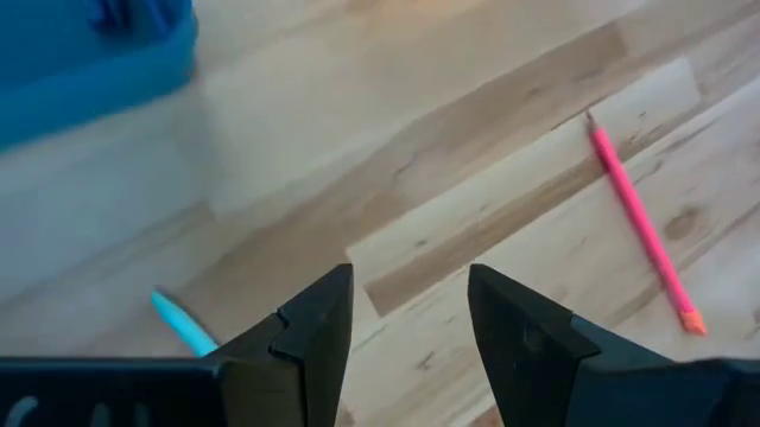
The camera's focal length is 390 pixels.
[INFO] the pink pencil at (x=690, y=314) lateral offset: right: 0.21 metres
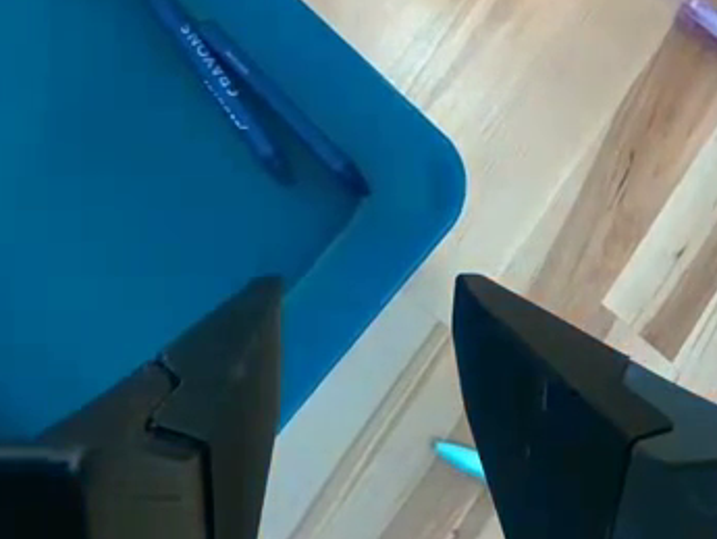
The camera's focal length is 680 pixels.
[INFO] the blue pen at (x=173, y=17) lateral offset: left: 0.06 metres
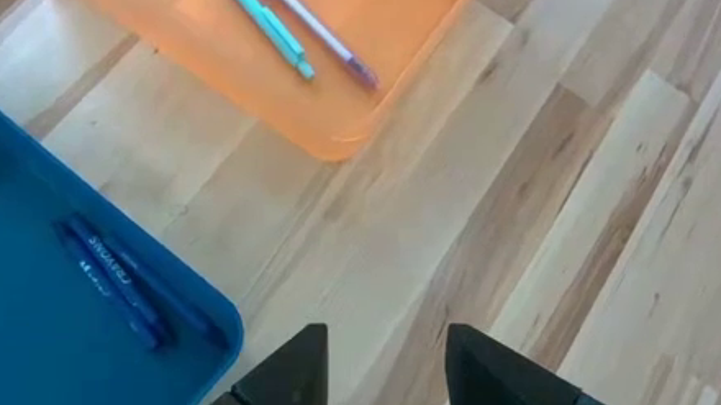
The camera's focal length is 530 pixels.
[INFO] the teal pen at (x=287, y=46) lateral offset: left: 0.05 metres
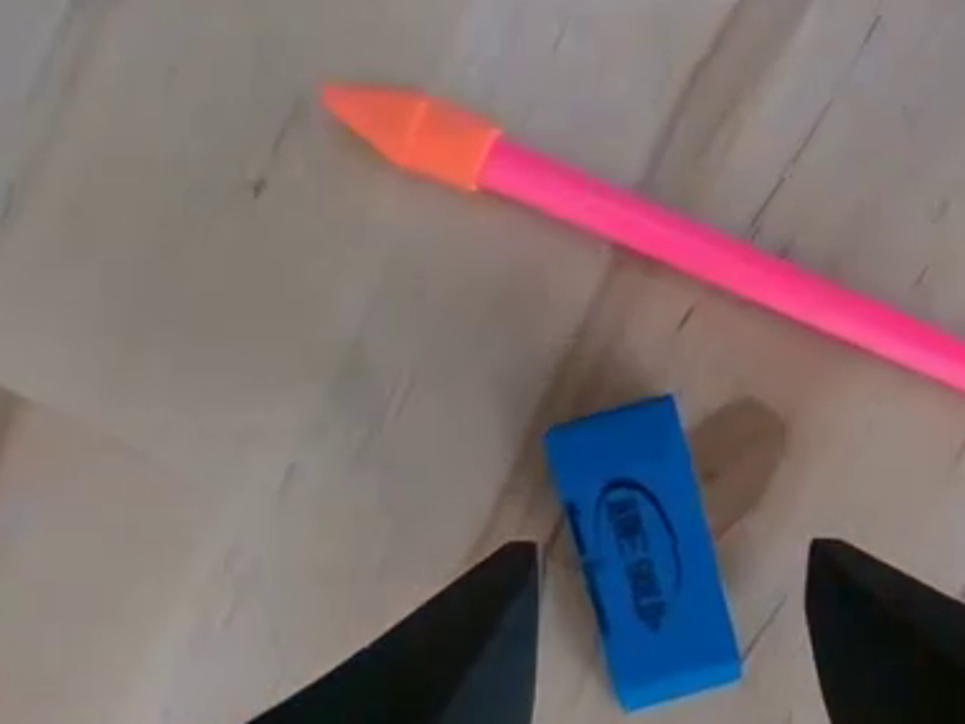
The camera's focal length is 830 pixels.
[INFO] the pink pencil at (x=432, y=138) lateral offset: left: 0.04 metres
